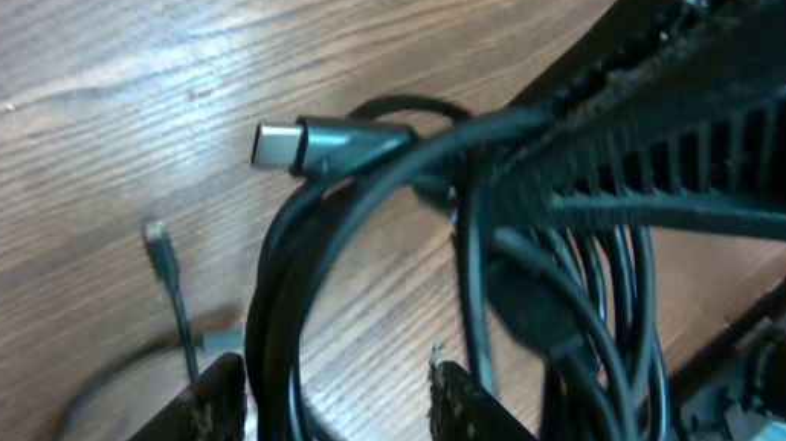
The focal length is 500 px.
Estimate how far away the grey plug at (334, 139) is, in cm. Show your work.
Actual span ≈ 1.1 cm
Endpoints: (333, 171), (336, 117)
Span in pixels = √((336 − 333)² + (171 − 117)²) = 54 px
Distance = focal length × actual span / span in pixels = 500 × 1.1 / 54 = 10.2 cm
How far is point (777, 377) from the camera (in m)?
0.36
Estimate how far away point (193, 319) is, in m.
0.26
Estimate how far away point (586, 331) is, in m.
0.12
